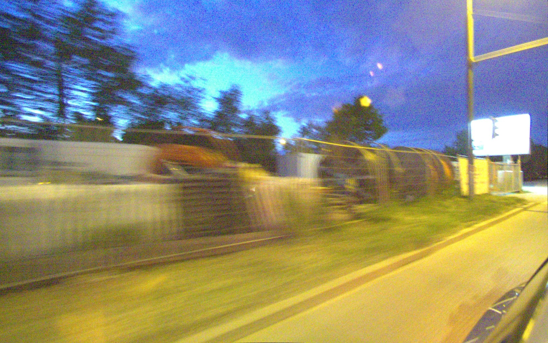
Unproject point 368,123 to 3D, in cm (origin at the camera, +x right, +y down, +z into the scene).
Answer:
(997, -443, 2890)

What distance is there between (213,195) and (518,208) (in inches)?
432

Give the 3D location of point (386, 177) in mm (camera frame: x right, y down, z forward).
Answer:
(3357, 259, 8197)

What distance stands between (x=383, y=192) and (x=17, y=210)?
7.67m

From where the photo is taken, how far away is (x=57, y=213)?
3.78 meters

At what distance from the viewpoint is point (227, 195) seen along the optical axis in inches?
197

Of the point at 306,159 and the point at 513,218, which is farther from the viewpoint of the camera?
the point at 306,159

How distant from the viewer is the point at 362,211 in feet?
24.6

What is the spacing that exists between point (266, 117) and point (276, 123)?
3.35 ft

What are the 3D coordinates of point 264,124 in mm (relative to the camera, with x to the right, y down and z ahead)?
(-426, -3142, 21250)

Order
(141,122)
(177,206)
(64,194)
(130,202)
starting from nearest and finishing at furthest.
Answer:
(64,194), (130,202), (177,206), (141,122)

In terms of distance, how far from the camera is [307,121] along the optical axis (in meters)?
28.2

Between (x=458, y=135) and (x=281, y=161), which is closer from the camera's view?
(x=281, y=161)

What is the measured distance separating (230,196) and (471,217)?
22.5 feet

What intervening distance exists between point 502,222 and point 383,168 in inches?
135

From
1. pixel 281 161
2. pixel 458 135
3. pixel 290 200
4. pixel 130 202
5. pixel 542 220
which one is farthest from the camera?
pixel 458 135

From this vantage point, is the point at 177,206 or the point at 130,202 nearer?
the point at 130,202

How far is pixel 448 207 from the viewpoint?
9195mm

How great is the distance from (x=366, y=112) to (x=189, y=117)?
17.6 m

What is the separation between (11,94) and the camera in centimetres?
1186

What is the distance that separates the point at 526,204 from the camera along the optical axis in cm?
1113

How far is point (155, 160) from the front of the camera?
5.82 metres

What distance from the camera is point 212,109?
19.3 metres
